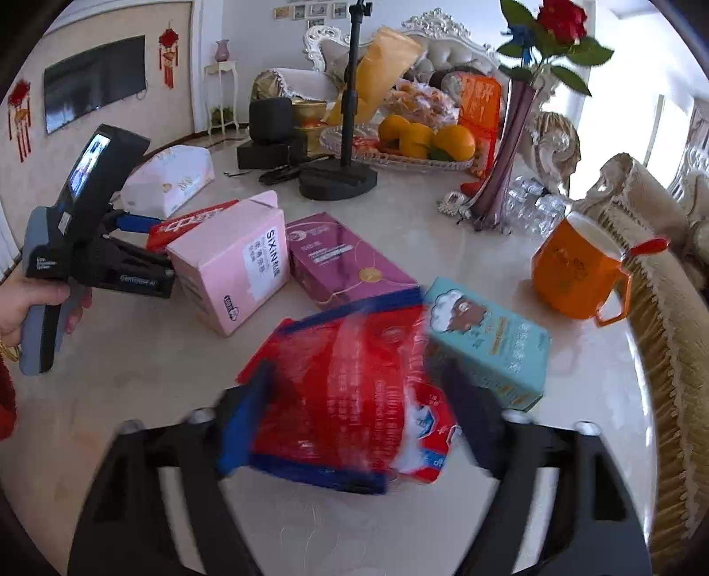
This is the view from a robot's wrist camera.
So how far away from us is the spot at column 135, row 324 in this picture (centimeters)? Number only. 16.7
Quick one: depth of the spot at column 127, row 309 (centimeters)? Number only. 17.7
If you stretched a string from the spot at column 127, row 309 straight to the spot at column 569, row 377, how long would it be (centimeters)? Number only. 38.1
